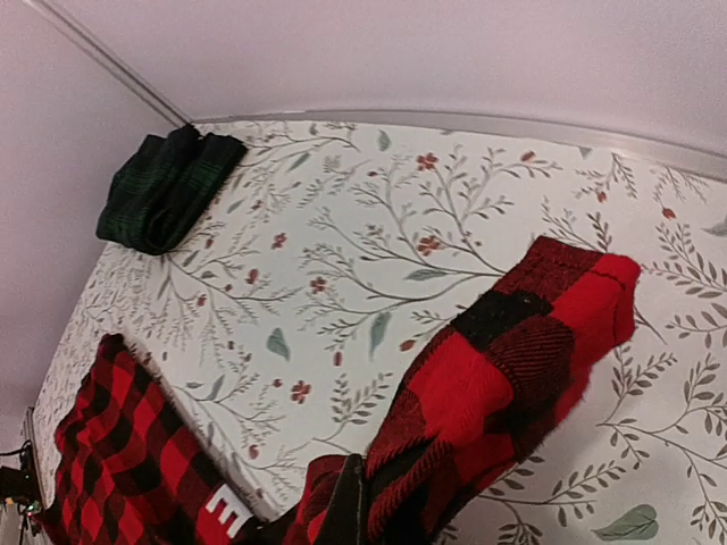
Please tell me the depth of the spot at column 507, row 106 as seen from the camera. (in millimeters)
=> It's 271 mm away.
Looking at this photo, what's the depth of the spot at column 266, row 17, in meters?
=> About 0.307 m.
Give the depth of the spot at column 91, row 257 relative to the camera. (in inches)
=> The spot at column 91, row 257 sits about 25.8 in away.
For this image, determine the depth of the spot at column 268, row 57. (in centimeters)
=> 37.3 cm, roughly.
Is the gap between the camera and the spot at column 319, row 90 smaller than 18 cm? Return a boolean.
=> false
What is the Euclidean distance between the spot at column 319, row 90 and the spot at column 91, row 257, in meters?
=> I get 0.600 m.
